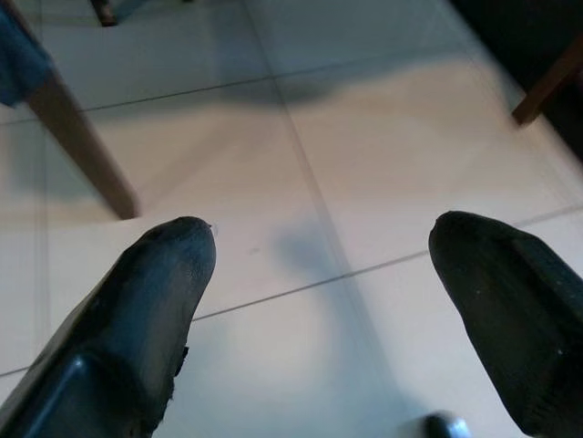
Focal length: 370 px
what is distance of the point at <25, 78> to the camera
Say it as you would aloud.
Fourteen inches

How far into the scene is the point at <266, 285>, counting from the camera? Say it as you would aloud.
Twenty-six inches

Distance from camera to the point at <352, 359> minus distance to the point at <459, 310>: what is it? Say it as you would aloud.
Twenty inches

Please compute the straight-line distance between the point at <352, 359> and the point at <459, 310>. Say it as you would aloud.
Twenty-two inches

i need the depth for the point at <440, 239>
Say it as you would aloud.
Four inches

